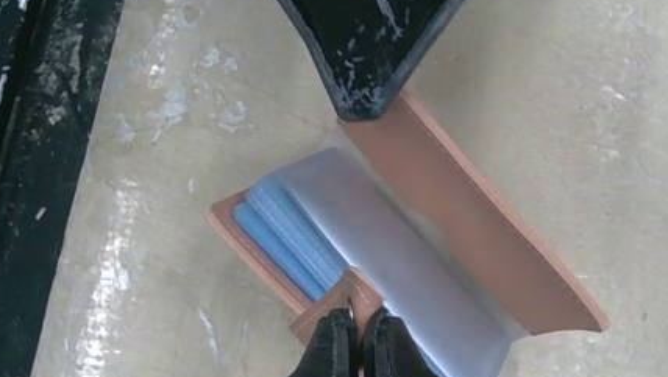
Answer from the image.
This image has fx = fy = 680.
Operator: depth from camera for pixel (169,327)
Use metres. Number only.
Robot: 0.259
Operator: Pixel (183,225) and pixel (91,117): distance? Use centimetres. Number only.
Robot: 5.6
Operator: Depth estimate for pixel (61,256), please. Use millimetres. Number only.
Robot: 263
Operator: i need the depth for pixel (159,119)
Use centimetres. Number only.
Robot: 26.9
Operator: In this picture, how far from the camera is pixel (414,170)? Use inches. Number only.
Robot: 8.1
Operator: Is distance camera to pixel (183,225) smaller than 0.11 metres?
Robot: No
